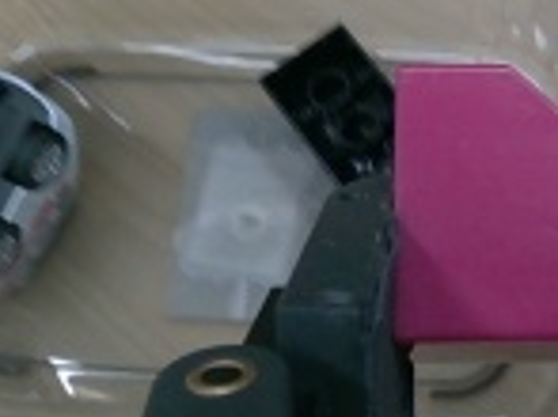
> Check if pixel (180, 252) is closer to camera than pixel (521, 164). Yes or no?
No
> Tell me how far into the scene the magenta brick at (521, 217) sits, measured from the camera. Report lengths in mm. Tell me briefly.
Depth: 88 mm.
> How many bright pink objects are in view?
Just one.
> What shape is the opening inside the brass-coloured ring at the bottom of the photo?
It is round, though it looks oval from this angle.
> Say whether the small black brick at (328, 92) is located less than 100 mm from the camera that shot this. Yes or no?
No
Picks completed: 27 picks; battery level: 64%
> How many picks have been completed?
27 picks have been completed.
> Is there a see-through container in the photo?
Yes, a clear container with rounded corners can be seen.
